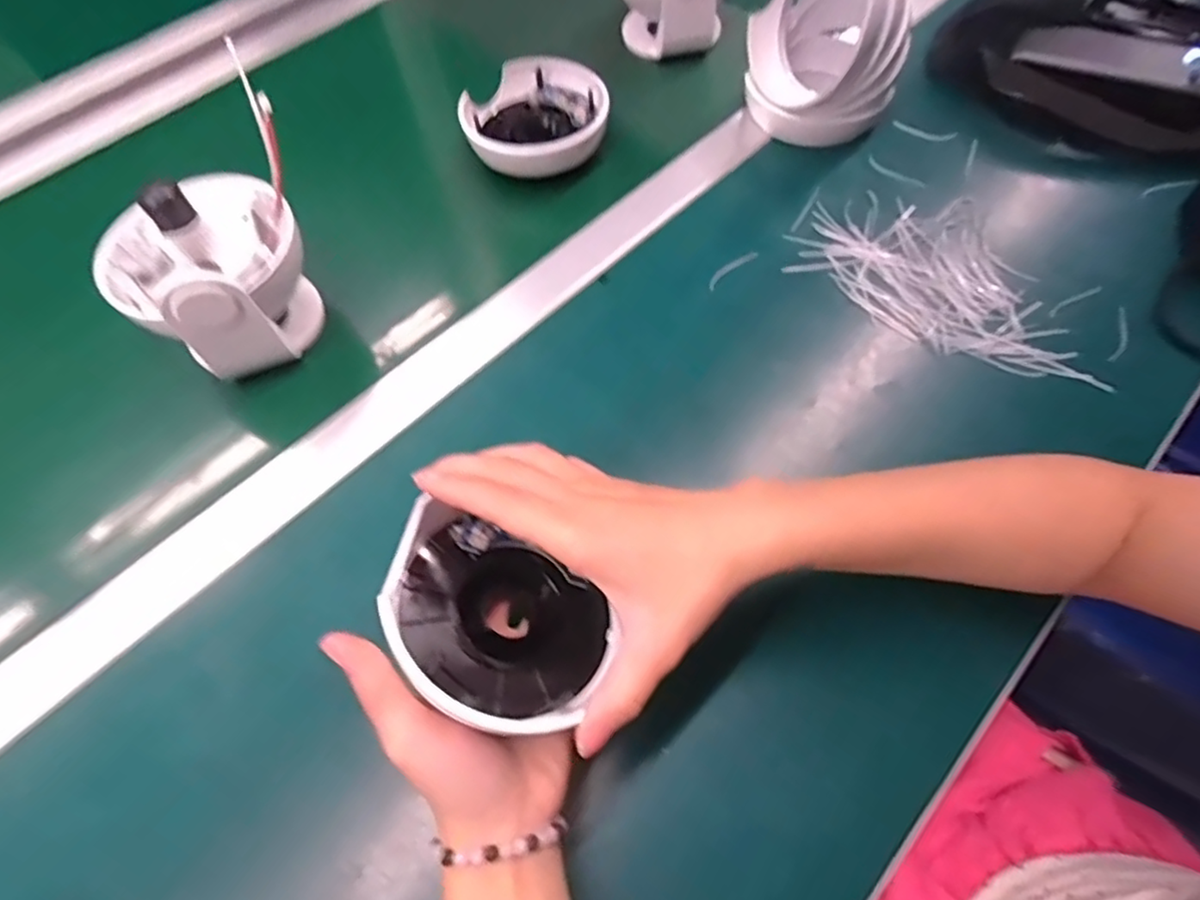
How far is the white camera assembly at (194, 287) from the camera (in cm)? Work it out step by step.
Opposite edges: (94, 283), (312, 283)
Actual span ≈ 13.9 cm
Apparent span = 312 − 94 = 218 px
Focal length ≈ 630 px
Distance = focal length × actual span / apparent span = 630 × 13.9 / 218 = 40.2 cm
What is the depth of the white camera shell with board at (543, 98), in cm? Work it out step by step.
Opposite edges: (457, 115), (609, 115)
Actual span ≈ 12.5 cm
Apparent span = 609 − 457 = 152 px
Distance = focal length × actual span / apparent span = 630 × 12.5 / 152 = 51.8 cm
